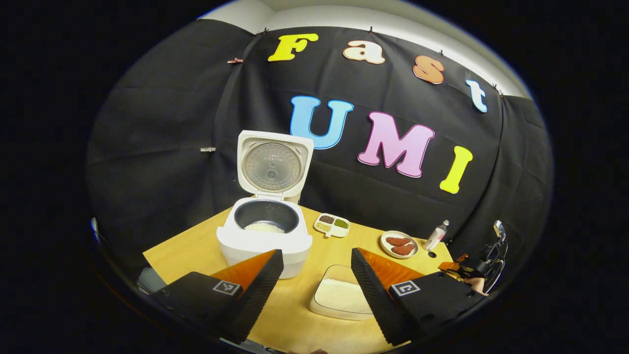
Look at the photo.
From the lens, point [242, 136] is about 42 cm away.
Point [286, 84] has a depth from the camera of 73 cm.
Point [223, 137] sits 86 cm from the camera.
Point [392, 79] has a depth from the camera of 57 cm.
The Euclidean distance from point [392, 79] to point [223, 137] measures 107 cm.
